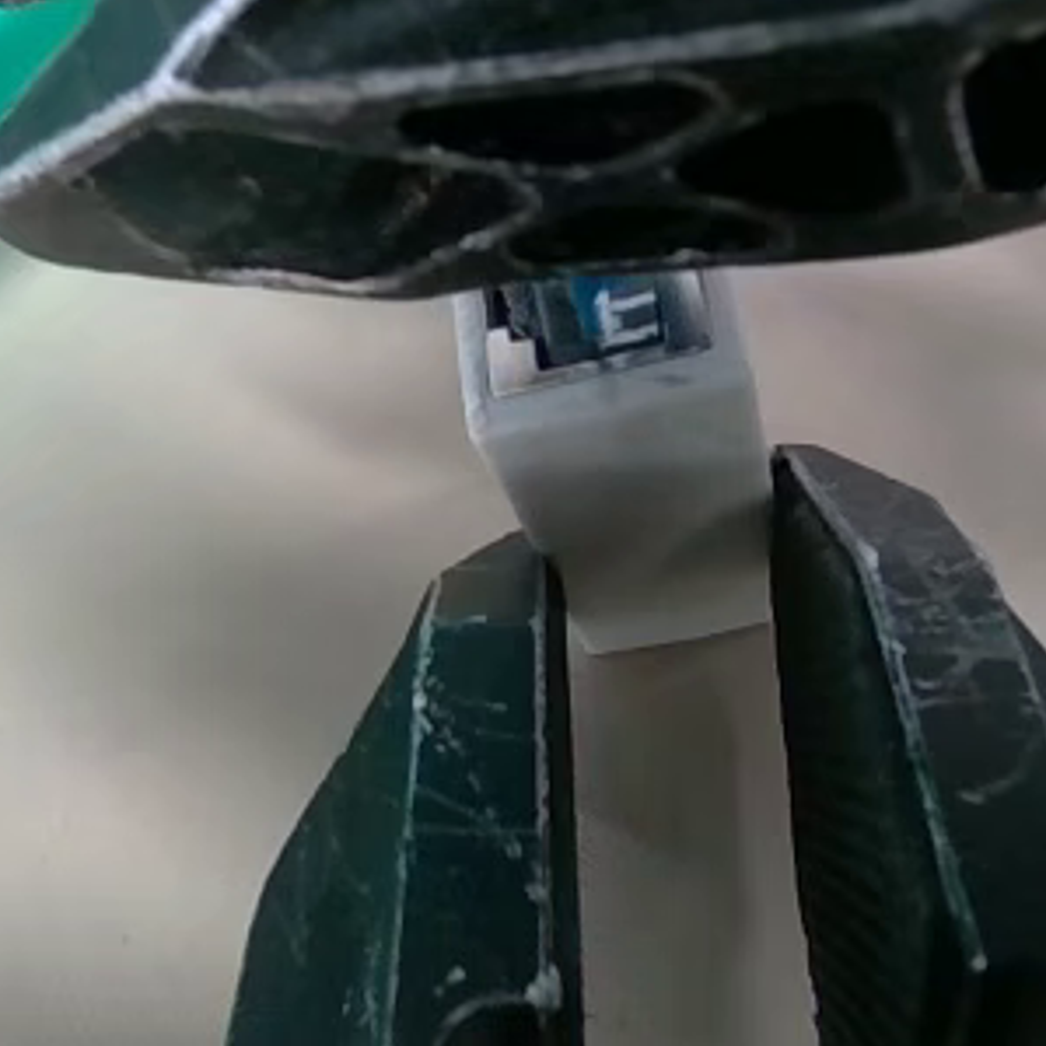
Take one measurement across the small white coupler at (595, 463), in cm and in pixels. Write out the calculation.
Real size ≈ 1.7 cm
Edges: (500, 483), (764, 430)
Size in pixels = √((764 - 500)² + (483 - 430)²) = 269 px
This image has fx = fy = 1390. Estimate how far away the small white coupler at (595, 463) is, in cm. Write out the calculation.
Distance from the camera = focal length · real size / size in pixels = 1390 · 1.7 / 269 = 8.8 cm
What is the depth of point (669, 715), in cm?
10.1
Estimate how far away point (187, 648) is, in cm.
11.2
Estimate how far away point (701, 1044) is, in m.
0.088
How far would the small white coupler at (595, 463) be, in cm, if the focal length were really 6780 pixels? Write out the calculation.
Distance from the camera = focal length · real size / size in pixels = 6780 · 1.7 / 269 = 42.8 cm
